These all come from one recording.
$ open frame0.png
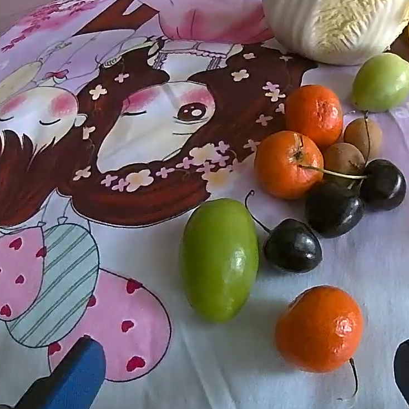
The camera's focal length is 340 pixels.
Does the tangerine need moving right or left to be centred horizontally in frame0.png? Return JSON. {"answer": "left"}
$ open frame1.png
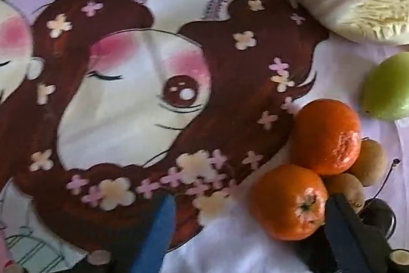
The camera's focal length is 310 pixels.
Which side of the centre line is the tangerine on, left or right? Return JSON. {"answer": "right"}
